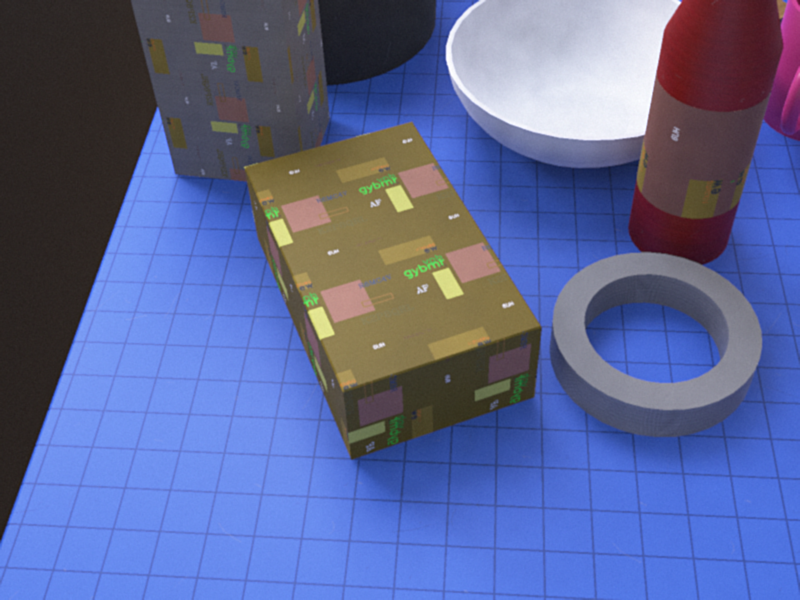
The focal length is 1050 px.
**I need to know: is the box at 392,288 nearer the camera than the bowl at 560,75 is?**
Yes.

**Tell which is farther away: point 647,178 or point 431,341.**
Point 647,178.

**What depth does the camera see point 519,272 at? No need to be exact.**
0.62 m.

**Could you tell me how far apart the box at 392,288 and the bowl at 560,75 really are? No need to be exact.**
0.28 m.

**Estimate the distance from the camera to point 446,155. No need to be exact.**
0.70 m.

**I need the depth offset of point 37,126 relative to point 708,106, please. No need to be exact.**
0.64 m.

**Tell me how far into the scene point 317,290 sits, measured from the camera. No need to be exact.**
0.54 m.

